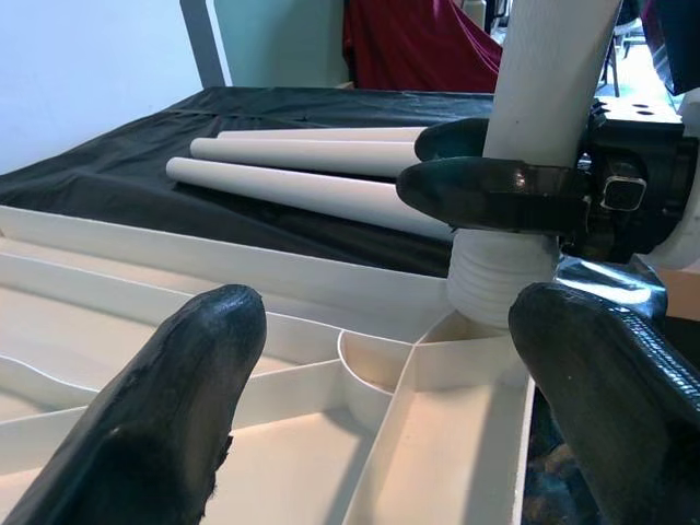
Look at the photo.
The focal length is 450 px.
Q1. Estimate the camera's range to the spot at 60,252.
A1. roughly 14.7 in

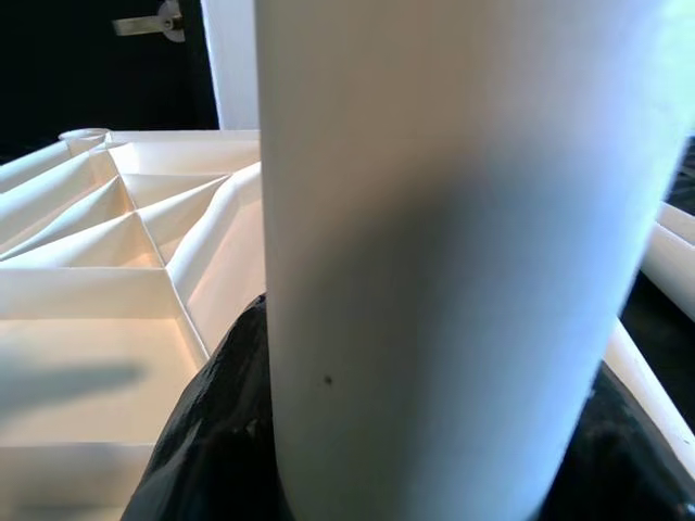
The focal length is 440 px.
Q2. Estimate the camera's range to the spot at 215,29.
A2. roughly 26.3 in

